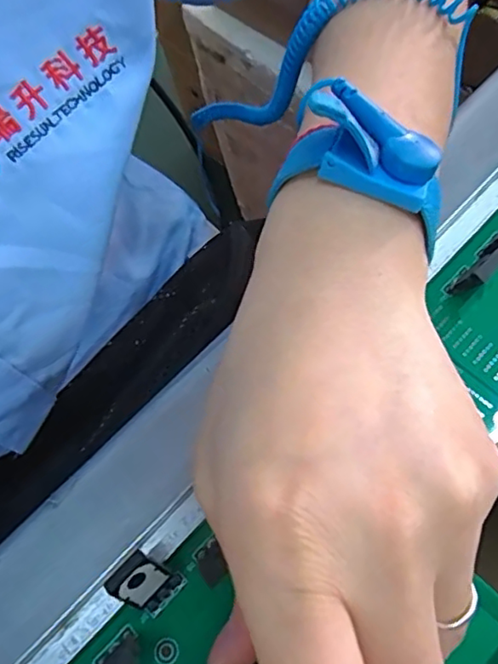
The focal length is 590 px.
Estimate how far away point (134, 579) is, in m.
0.190
